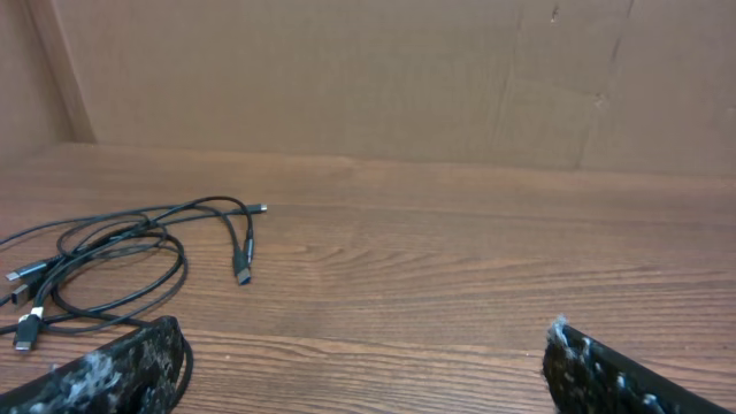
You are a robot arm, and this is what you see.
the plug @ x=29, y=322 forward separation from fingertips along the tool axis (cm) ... 14.6
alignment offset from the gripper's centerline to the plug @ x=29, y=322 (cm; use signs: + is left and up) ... 26.2, -13.3
